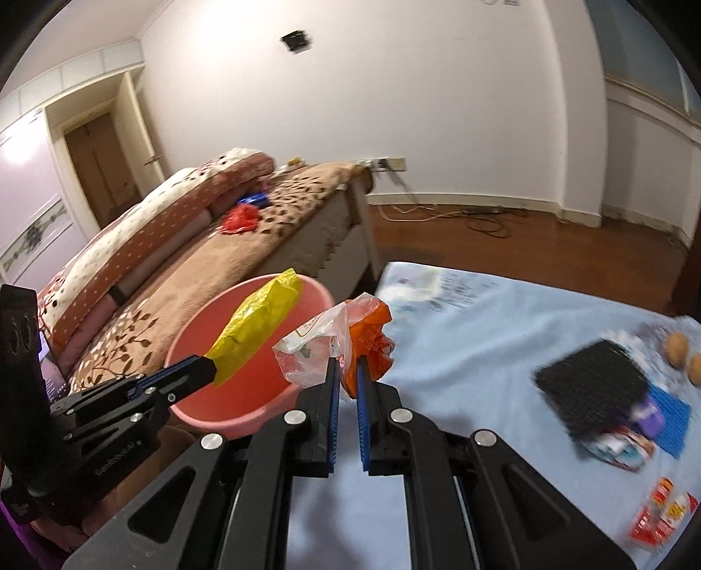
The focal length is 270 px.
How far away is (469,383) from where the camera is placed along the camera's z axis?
0.704 feet

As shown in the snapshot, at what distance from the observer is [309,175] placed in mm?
804

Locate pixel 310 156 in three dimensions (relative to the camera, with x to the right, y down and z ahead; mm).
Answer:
(-264, -987, 1701)

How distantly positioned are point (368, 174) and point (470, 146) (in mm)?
840

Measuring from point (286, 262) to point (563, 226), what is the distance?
1525 mm

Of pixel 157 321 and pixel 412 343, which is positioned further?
pixel 157 321

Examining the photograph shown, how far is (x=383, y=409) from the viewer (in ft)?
0.283

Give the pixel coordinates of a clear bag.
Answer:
(324, 346)

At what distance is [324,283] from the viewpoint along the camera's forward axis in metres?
0.792

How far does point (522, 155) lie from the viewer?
1.139m

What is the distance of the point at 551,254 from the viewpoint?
3.340 ft

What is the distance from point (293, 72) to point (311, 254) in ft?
4.839

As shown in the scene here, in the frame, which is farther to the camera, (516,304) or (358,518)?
(516,304)

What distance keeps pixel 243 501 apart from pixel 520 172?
1.737 metres

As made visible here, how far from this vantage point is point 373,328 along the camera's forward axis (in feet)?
0.447

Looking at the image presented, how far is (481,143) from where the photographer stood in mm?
1217

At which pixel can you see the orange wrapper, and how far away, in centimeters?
(366, 337), 13.4 centimeters

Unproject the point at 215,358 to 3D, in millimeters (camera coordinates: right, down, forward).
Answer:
(-87, 40, 159)

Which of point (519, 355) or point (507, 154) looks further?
point (507, 154)
